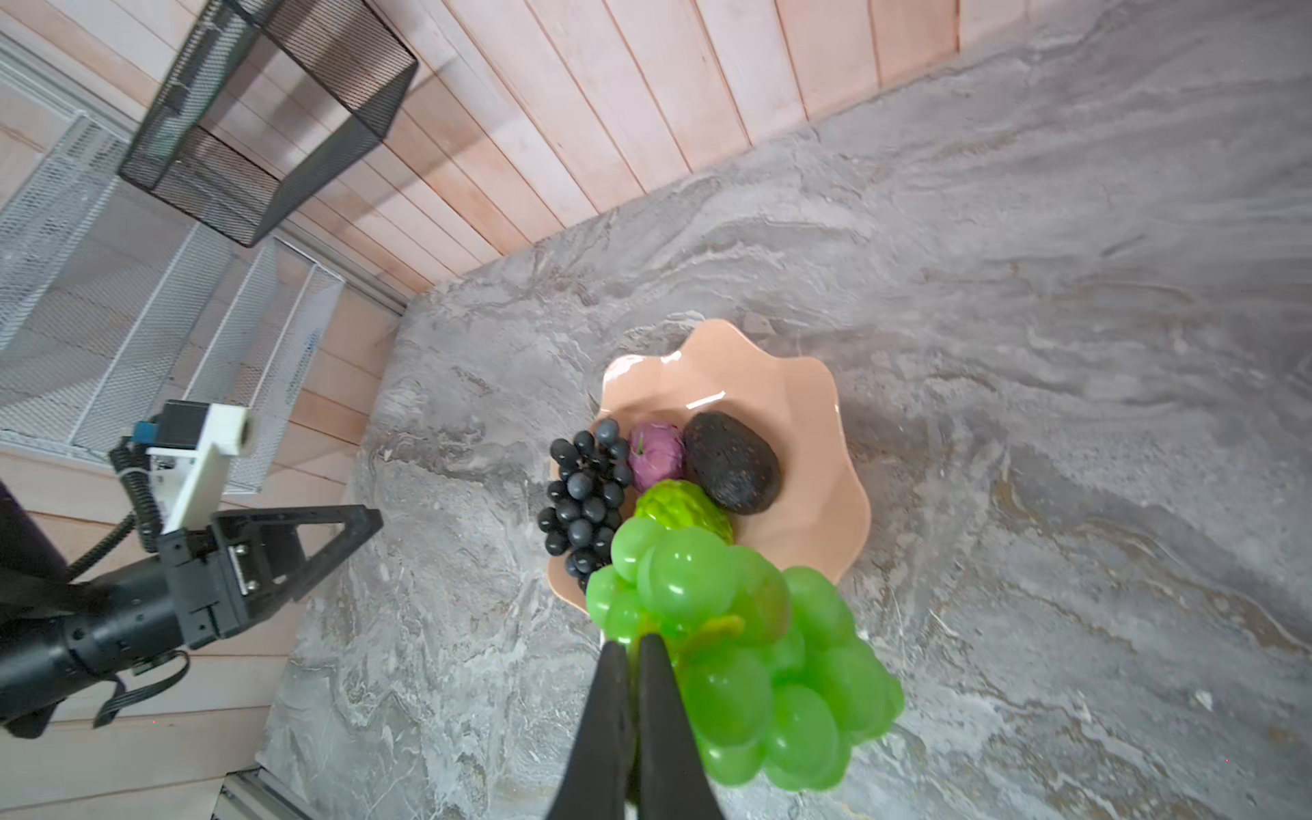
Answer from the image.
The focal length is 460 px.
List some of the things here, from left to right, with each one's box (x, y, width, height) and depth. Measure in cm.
- pink plate: [547, 320, 324, 289], 30.3 cm
- green bumpy fruit: [634, 480, 100, 65], 32.3 cm
- dark avocado: [683, 411, 99, 104], 32.3 cm

